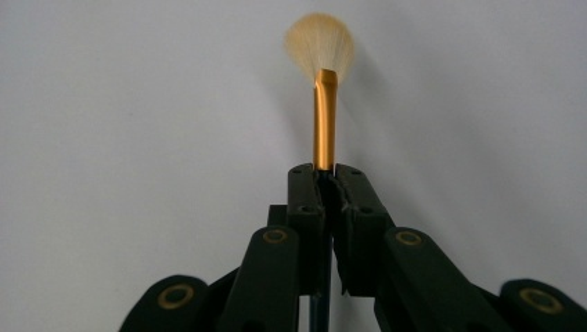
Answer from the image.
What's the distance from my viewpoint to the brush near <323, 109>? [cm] 8.9 cm.
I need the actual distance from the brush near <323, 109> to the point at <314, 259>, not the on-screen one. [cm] 4.3 cm.
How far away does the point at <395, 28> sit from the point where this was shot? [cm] 13.4 cm.
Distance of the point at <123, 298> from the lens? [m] 0.130 m.
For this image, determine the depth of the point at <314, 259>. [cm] 7.4 cm.
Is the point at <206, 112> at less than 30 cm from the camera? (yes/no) Yes.
